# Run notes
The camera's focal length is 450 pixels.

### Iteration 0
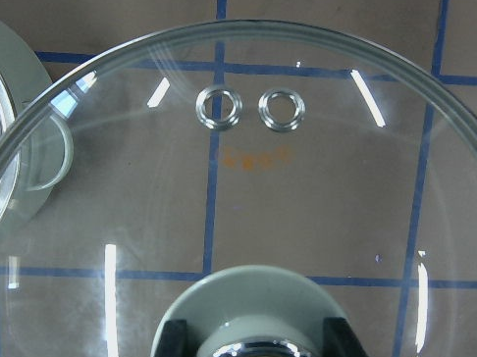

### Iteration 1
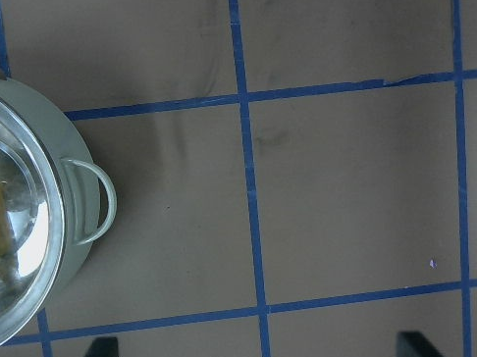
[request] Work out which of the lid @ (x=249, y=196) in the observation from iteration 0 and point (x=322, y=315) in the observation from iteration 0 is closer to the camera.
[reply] Point (x=322, y=315) in the observation from iteration 0.
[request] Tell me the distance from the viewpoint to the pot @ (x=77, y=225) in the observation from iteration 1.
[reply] 37 cm.
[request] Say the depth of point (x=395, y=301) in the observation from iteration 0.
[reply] 54 cm.
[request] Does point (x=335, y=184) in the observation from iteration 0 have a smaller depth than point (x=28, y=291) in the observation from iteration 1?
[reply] No.
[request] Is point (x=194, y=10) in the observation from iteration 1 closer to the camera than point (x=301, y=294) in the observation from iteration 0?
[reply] No.
